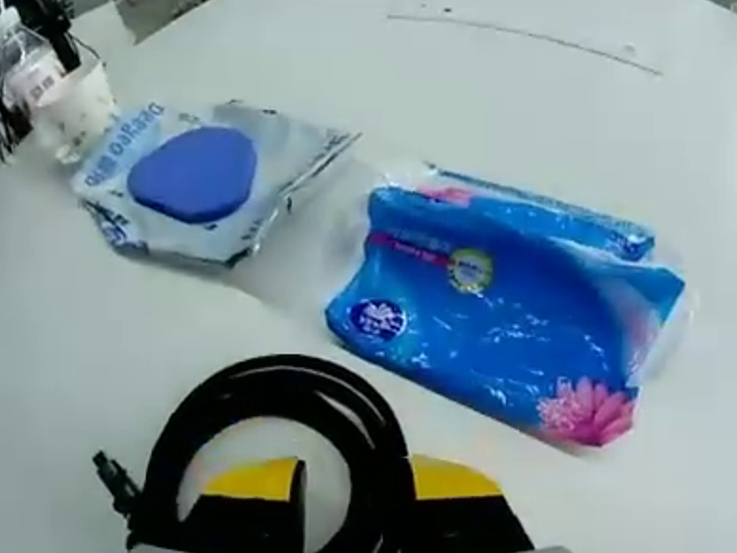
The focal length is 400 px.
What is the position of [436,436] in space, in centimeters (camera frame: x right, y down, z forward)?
(2.5, 5.7, 13.5)

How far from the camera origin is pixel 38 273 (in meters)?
0.218

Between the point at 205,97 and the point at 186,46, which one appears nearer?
the point at 205,97

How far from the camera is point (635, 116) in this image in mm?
224

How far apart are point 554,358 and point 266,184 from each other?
16.8 centimetres

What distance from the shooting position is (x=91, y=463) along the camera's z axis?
0.138 meters

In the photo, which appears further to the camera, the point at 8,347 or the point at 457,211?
the point at 8,347

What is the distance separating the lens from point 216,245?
18.8cm

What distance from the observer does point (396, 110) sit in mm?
250

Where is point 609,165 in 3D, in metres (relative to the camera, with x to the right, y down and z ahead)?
(0.143, -0.065, 0.199)

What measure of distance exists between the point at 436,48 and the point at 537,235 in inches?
9.36

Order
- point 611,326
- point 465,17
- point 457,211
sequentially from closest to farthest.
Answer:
point 611,326 → point 457,211 → point 465,17

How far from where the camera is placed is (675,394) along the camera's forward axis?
124mm

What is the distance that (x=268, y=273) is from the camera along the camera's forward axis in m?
0.187

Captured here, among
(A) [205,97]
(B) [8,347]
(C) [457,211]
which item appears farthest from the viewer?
(A) [205,97]

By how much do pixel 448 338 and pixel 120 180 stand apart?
9.80 inches

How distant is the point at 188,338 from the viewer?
0.172m

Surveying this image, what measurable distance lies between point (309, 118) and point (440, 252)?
0.156m

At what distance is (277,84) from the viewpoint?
300 millimetres

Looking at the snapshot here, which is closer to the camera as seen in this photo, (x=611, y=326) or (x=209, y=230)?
(x=611, y=326)

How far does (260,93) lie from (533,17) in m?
0.296

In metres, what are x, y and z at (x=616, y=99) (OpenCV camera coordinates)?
(0.189, -0.132, 0.237)

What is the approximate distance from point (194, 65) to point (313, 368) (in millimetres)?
389
